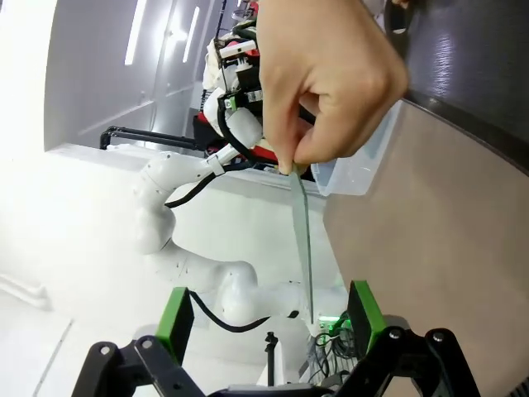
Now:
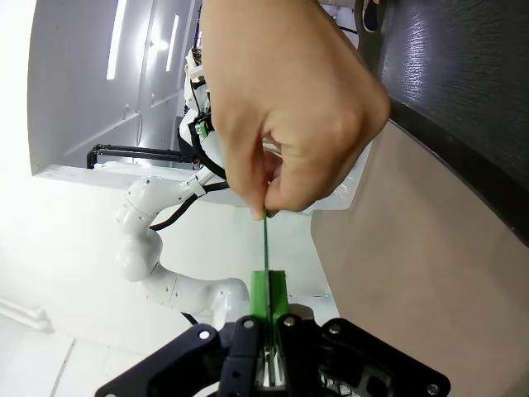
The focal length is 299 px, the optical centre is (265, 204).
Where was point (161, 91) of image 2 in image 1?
[177, 81]
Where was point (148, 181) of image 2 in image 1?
[168, 156]
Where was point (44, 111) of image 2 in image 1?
[61, 89]
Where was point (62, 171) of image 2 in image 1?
[75, 150]
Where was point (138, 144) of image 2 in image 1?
[151, 130]
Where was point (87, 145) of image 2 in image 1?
[100, 127]
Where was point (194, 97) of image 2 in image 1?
[223, 75]
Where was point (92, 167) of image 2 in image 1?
[104, 148]
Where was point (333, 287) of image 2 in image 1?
[344, 271]
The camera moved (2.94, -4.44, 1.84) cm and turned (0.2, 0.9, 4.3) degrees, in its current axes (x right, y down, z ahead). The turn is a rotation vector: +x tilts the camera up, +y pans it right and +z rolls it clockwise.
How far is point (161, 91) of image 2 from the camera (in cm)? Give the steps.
Match in image 1: (177, 81)
Lens distortion: too large to triangulate
Depth ≈ 451.5 cm
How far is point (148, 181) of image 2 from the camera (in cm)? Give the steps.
Match in image 1: (168, 156)
Lens distortion: too large to triangulate
Depth ≈ 74.8 cm
